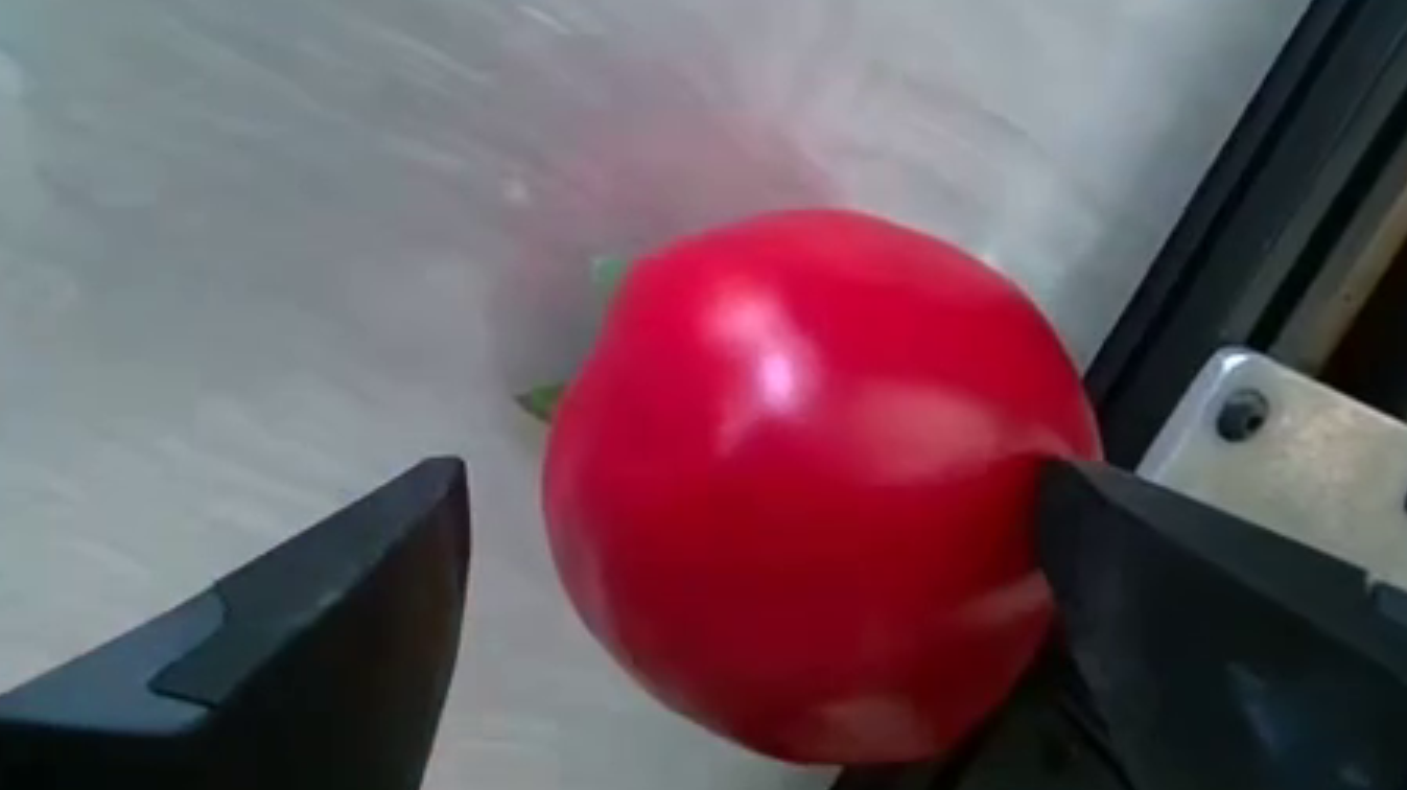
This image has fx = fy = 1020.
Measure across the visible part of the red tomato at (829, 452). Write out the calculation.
Actual size ≈ 6.5 cm
Endpoints: (708, 726), (925, 236)
Size in the image = sqrt((925 - 708)^2 + (726 - 236)^2) = 536 px
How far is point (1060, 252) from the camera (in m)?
0.175
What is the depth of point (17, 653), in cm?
15.4
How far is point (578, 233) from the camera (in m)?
0.152
